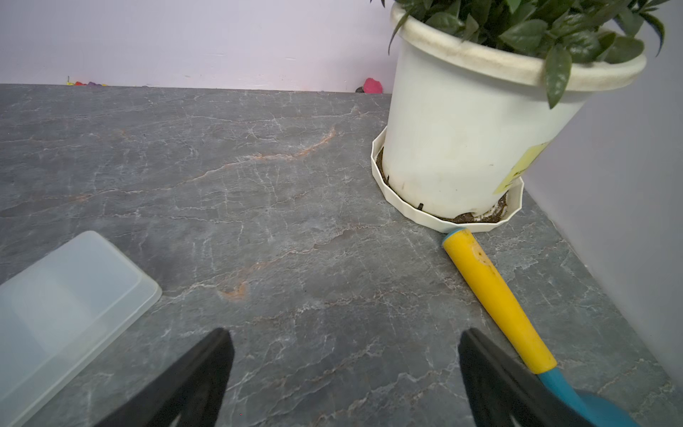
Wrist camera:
Question: Is a rightward move of the plant pot at pixel (473, 123) required to bring it in line with the stationary gripper? Format: JSON
Answer: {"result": false}

Question: So in this frame, is the yellow label off to the right or the left of the gripper? Format: JSON
Answer: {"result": "right"}

Question: The gripper should steer clear of the plant pot at pixel (473, 123). Does that mean moving down or up in the image? Format: JSON
Answer: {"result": "down"}

